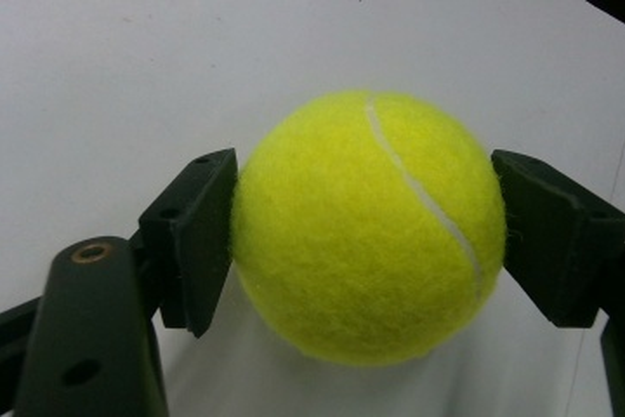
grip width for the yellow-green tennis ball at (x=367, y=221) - 2.6 in
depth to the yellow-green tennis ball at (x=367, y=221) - 3.0 in
